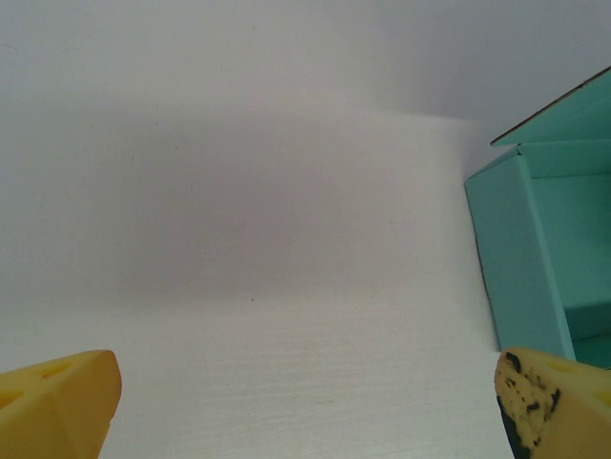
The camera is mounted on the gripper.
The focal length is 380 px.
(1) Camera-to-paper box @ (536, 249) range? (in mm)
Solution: 173
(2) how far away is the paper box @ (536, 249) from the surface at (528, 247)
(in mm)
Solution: 4
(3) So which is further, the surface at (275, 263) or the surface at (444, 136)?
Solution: surface at (444, 136)
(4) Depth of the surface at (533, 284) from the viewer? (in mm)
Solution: 177
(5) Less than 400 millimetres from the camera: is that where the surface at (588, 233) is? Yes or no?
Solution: yes
